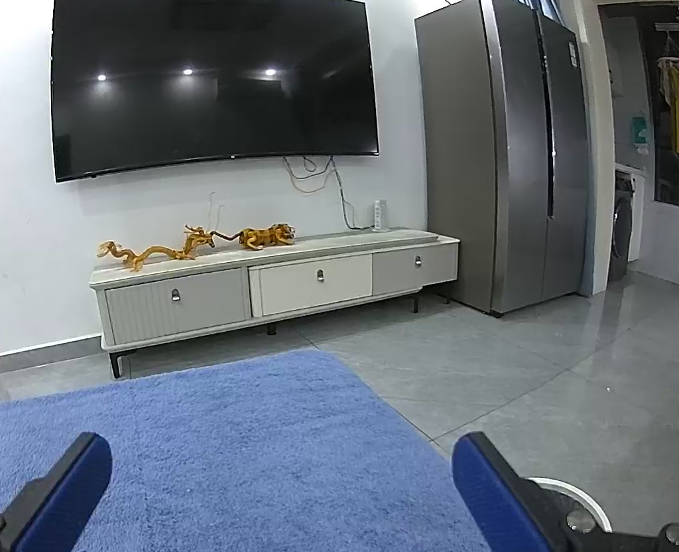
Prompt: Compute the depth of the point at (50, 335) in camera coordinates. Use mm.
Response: Roughly 1502mm from the viewpoint.

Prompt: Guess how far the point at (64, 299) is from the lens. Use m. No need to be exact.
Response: That's 1.51m.

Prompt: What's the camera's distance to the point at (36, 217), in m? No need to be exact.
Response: I'd estimate 1.38m.

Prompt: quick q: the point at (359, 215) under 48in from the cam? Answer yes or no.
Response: No.

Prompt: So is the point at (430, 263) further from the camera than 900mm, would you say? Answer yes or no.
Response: Yes.

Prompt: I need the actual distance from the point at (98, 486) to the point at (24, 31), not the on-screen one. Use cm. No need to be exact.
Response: It's about 205cm.

